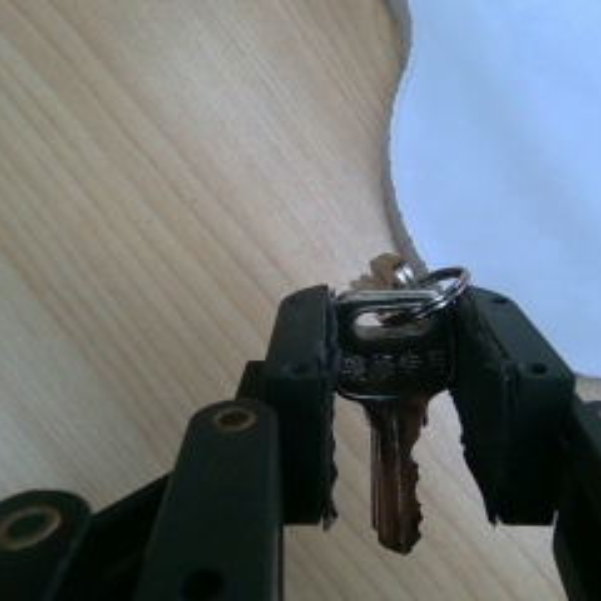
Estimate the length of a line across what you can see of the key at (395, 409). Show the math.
Real span ~ 4.7 cm
Edges: (395, 291), (395, 549)
Apparent span = 549 - 291 = 258 px
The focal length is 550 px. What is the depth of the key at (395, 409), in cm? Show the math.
Distance = focal length * real span / apparent span = 550 * 4.7 / 258 = 10.0 cm
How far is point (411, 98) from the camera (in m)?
0.210
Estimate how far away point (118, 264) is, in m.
0.204
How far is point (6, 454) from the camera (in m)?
0.191
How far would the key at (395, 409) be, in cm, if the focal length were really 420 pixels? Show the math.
Distance = focal length * real span / apparent span = 420 * 4.7 / 258 = 7.7 cm
